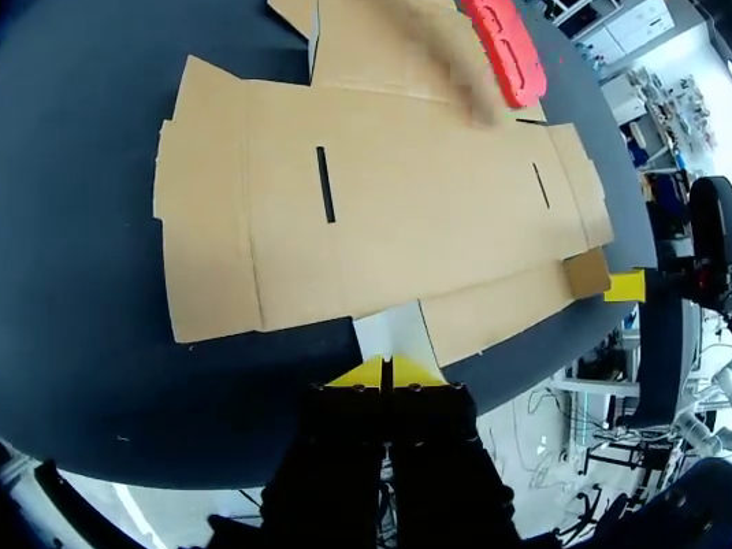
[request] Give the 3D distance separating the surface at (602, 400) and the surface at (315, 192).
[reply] 166.6 centimeters.
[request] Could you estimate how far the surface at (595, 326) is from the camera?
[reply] 22.5 centimeters.
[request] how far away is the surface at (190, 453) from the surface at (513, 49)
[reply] 30.7 centimeters.
